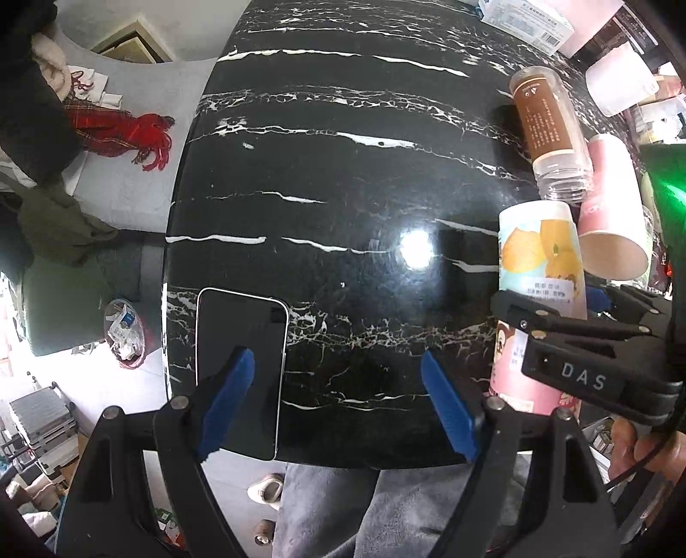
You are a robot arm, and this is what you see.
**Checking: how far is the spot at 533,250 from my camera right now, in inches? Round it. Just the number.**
5

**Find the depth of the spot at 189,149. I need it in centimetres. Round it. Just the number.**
18

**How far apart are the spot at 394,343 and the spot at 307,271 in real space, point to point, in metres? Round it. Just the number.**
0.08

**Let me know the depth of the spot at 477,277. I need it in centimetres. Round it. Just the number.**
18

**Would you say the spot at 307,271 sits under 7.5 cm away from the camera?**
No.

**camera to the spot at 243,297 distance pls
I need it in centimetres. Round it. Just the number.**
18

